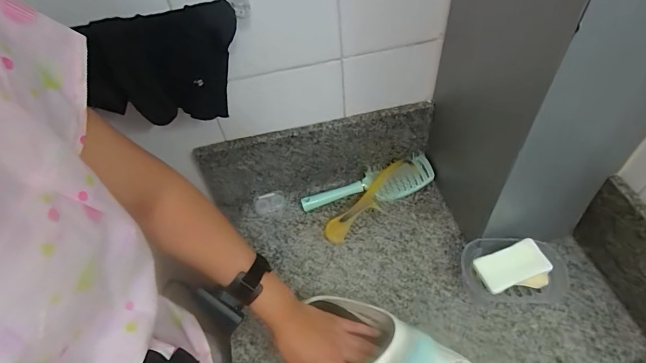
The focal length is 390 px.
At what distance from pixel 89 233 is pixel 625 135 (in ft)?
1.99

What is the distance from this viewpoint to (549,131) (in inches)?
20.71

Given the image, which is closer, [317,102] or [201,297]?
[201,297]

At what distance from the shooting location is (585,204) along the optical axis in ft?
1.90

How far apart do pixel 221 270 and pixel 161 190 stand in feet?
0.37

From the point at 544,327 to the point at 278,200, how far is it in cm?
48.1

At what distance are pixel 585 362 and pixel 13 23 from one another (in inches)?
29.01

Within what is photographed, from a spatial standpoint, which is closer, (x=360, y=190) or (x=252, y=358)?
(x=252, y=358)

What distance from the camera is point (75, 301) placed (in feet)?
0.88

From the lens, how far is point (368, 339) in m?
0.54

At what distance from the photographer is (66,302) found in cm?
25.7

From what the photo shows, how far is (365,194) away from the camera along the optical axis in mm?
695

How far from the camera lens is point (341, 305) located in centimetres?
57.1

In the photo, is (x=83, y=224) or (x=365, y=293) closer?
(x=83, y=224)

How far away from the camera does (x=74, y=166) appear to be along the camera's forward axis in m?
0.27

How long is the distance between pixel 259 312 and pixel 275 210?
9.97 inches

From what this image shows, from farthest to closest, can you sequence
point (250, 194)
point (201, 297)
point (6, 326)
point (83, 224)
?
point (250, 194), point (201, 297), point (83, 224), point (6, 326)

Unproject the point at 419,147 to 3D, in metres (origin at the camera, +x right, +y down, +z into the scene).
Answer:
(0.187, -0.065, 0.728)

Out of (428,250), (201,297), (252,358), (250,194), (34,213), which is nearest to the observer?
(34,213)

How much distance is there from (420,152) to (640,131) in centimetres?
34.0

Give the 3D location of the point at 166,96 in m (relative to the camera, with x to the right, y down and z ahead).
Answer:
(-0.180, -0.098, 0.460)

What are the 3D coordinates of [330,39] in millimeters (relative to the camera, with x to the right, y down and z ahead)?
(11, -196, 530)

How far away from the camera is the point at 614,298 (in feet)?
1.88
